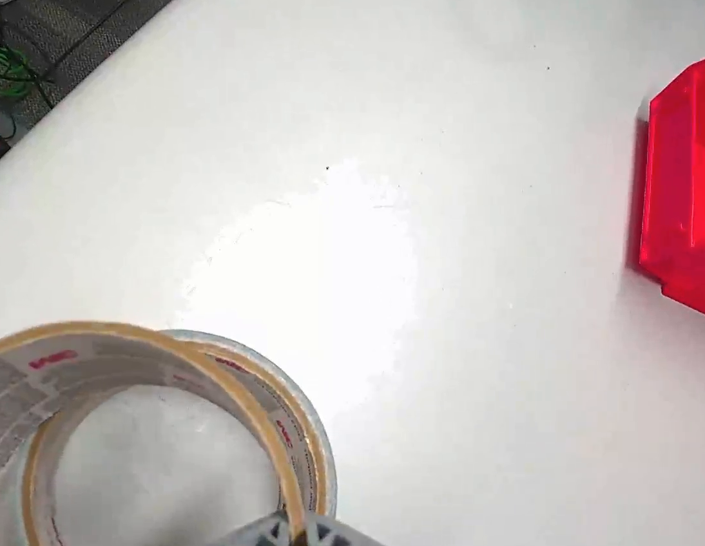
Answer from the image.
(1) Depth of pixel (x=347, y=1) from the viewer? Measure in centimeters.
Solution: Around 30.0 centimeters
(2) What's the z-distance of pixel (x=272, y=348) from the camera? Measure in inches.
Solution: Around 9.1 inches
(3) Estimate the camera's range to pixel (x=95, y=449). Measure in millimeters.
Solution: Around 199 millimeters
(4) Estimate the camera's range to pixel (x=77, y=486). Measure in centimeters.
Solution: Around 19.4 centimeters
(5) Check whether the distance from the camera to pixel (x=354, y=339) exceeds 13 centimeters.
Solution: Yes
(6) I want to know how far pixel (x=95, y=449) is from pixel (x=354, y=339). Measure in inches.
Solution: Around 4.1 inches
